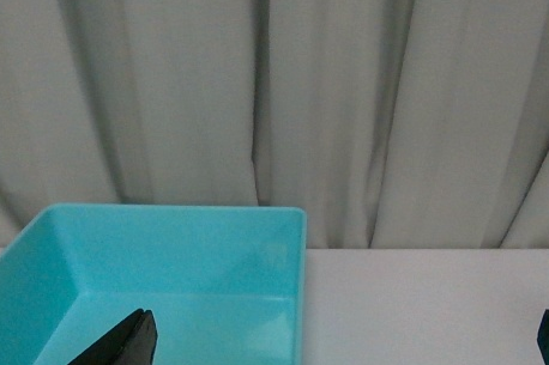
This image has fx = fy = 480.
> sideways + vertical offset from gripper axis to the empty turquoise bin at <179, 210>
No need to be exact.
It's 11 centimeters to the left and 14 centimeters down.
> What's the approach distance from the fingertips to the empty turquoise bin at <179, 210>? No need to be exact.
Estimated 30 centimeters.
